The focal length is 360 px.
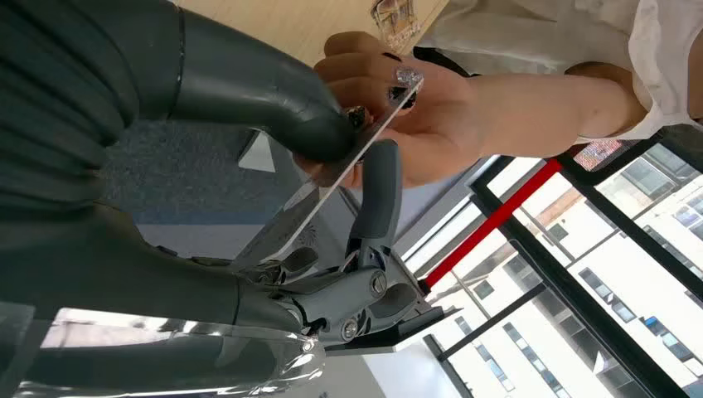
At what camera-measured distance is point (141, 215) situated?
1.553 meters

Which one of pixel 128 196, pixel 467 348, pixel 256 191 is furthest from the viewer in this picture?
pixel 467 348

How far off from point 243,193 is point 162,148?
0.503 m

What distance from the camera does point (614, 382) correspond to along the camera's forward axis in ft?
8.762

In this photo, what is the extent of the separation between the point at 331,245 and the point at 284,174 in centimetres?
38.9

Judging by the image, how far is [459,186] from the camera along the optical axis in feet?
11.318

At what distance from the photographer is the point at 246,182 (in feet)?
5.719

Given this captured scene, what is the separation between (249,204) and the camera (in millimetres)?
1882

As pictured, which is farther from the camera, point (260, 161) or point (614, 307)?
point (614, 307)

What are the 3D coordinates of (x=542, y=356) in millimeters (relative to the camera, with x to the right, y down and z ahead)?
(1622, 1293, 2988)

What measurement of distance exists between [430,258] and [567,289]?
1352 mm

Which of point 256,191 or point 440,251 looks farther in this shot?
point 440,251

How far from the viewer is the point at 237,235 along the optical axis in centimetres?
203.2

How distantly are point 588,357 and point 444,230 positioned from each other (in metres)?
1.615

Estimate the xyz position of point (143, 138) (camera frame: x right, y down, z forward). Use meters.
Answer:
(-0.747, -0.234, 1.277)

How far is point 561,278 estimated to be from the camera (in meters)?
2.905

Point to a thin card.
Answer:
(332,177)

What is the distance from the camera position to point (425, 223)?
365.0 cm
